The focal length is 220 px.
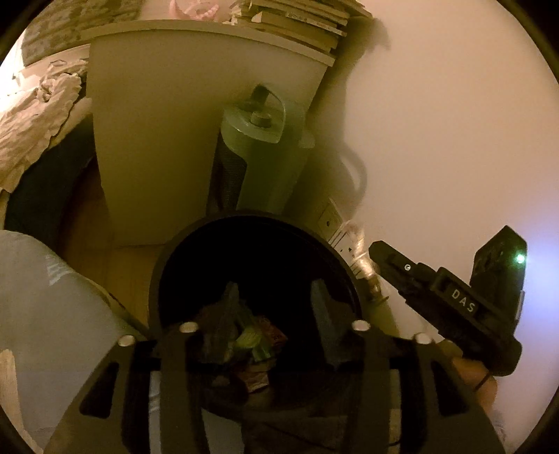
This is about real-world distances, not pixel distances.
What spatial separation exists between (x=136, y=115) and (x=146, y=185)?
219 mm

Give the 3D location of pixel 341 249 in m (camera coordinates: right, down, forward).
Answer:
(0.147, 0.034, 0.458)

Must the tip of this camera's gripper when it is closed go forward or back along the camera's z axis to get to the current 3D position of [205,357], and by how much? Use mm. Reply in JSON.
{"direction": "back", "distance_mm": 62}

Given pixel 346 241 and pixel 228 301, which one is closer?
pixel 228 301

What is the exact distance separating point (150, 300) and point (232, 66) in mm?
469

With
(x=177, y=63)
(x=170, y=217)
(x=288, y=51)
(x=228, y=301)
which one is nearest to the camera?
(x=228, y=301)

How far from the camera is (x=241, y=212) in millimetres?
310

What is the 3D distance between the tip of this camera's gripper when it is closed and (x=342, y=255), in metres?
0.355

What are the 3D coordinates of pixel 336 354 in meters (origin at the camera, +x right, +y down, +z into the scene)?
(0.023, 0.045, 0.070)

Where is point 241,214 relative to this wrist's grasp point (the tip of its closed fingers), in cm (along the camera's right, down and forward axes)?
(-4.7, -6.3, 17.7)

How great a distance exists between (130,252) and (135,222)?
146 mm

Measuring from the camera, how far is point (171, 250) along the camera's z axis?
0.752 feet

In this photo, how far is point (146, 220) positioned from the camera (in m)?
0.634

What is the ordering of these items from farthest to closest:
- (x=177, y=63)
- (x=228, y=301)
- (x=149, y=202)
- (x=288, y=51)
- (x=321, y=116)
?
(x=149, y=202)
(x=321, y=116)
(x=288, y=51)
(x=177, y=63)
(x=228, y=301)

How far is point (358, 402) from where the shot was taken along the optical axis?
1.68 inches

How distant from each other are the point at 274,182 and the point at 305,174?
0.699ft

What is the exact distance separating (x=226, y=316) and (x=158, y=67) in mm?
496

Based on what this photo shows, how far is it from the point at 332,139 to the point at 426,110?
10.12 inches

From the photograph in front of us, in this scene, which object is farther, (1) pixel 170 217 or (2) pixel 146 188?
(1) pixel 170 217

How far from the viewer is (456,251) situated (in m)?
0.236

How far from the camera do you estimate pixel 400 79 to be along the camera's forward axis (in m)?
0.283

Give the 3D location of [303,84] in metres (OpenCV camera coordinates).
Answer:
(0.073, -0.375, 0.441)

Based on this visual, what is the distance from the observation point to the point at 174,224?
2.267 feet

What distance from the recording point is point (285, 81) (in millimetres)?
423

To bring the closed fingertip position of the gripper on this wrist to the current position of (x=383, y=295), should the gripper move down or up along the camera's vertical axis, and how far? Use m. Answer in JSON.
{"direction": "down", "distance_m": 0.080}

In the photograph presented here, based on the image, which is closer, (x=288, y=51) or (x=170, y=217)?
(x=288, y=51)

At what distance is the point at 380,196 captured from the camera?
14.63 inches
